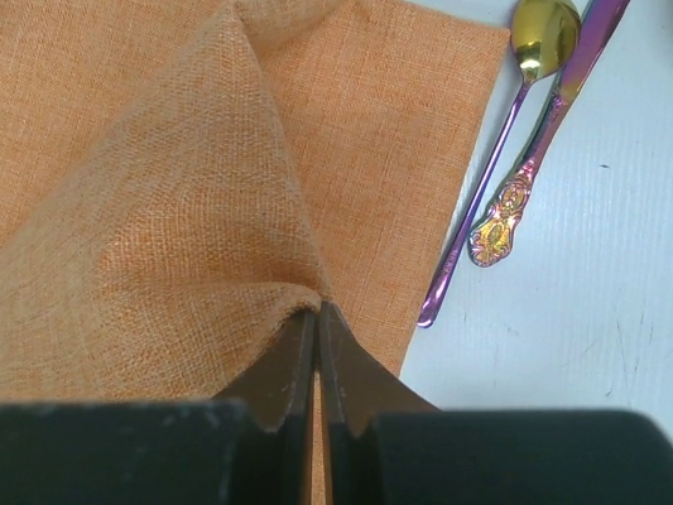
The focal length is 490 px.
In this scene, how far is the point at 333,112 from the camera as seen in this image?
0.286 m

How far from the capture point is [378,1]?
0.275 meters

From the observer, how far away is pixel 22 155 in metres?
0.293

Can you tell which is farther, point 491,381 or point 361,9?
point 491,381

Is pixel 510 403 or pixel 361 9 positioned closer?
pixel 361 9

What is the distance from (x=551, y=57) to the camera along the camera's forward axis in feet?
0.904

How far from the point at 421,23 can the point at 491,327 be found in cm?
18.3

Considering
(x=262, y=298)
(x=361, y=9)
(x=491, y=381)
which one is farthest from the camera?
(x=491, y=381)

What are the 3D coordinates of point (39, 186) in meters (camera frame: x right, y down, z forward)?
(-0.182, -0.041, 0.295)

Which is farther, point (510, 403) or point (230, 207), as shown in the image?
point (510, 403)

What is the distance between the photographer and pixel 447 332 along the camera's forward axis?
30.6cm

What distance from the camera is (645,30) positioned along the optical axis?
11.05 inches

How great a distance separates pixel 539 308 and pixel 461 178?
0.305 ft

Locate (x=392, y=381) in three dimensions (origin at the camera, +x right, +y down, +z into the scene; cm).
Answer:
(1.0, 2.3, 8.8)

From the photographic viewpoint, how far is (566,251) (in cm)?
29.7

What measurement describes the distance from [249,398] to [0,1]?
322 millimetres

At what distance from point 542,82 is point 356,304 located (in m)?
0.167

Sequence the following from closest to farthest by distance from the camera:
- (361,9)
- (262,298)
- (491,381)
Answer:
(262,298) < (361,9) < (491,381)

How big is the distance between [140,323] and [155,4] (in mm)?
210

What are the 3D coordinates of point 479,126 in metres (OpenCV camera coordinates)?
(0.082, -0.072, 0.285)

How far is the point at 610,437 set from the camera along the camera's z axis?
3.3 centimetres

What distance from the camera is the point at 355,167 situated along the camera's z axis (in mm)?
291

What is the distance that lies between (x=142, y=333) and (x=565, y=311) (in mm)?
248
